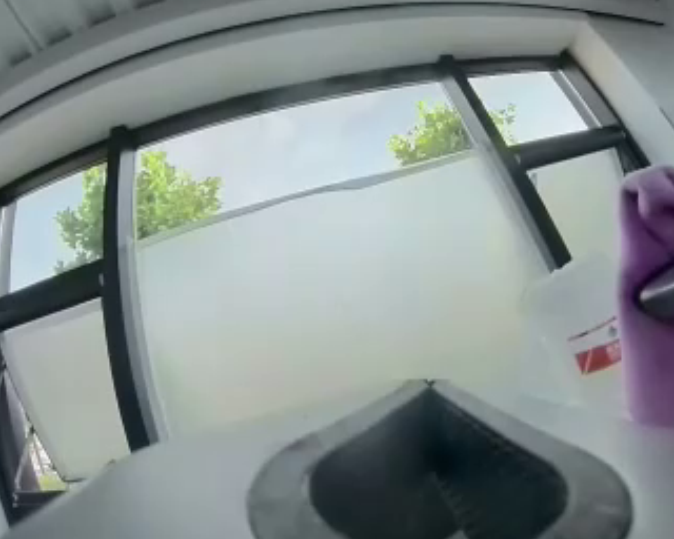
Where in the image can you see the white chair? I can't see the white chair here.
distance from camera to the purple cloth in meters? Depth: 0.126 m.
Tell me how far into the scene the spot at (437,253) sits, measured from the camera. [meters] Looks like 1.222 m.
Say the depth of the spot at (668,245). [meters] It's 0.115 m away.
